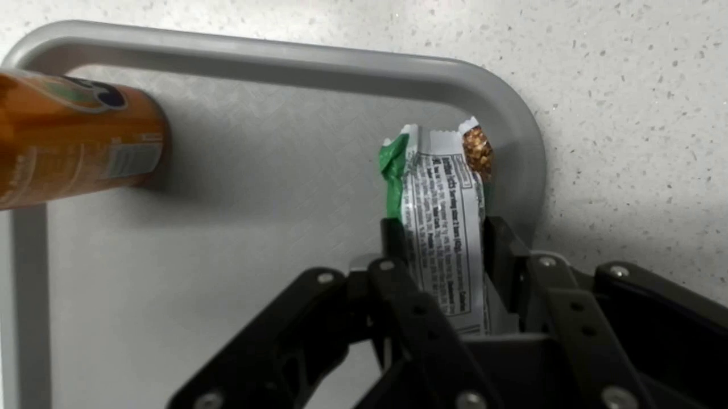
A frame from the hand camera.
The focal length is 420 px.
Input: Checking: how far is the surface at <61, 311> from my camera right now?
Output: About 27.0 cm
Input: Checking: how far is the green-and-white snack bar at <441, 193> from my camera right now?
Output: About 16.0 cm
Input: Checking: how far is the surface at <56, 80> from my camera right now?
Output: About 17.8 cm
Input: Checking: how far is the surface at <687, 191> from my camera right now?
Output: About 21.5 cm
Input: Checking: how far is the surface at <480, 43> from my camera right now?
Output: About 21.5 cm
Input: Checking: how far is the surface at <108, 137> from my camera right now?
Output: About 19.2 cm
